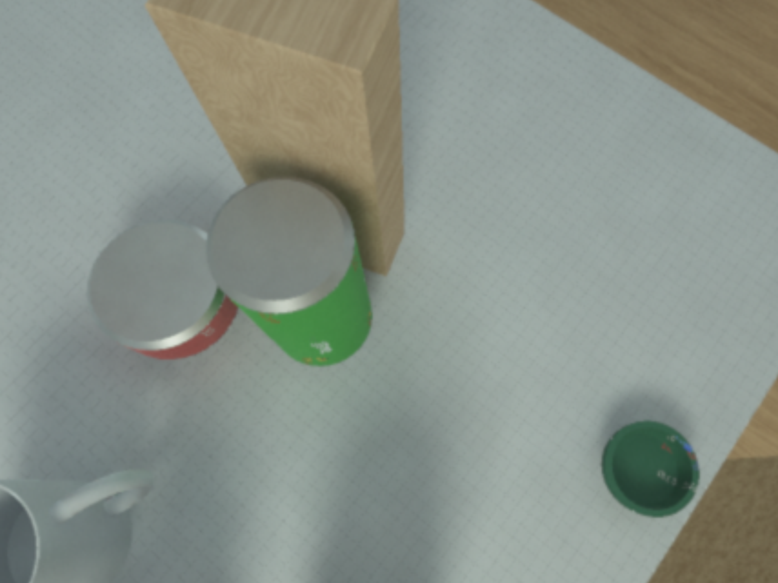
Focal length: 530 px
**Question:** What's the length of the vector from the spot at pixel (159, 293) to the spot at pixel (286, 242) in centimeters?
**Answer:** 13 centimeters

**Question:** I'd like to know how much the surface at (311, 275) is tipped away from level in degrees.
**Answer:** 0°

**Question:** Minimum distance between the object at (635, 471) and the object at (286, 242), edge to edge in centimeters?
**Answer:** 16 centimeters

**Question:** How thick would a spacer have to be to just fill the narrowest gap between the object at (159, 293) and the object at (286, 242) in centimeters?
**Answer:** 2 centimeters

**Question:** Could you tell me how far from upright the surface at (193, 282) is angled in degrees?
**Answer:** 90°

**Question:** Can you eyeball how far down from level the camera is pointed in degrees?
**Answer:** 70°

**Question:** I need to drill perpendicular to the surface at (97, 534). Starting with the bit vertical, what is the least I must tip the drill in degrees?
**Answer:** 89°

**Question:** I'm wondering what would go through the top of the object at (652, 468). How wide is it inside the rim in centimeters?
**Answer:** 5 centimeters

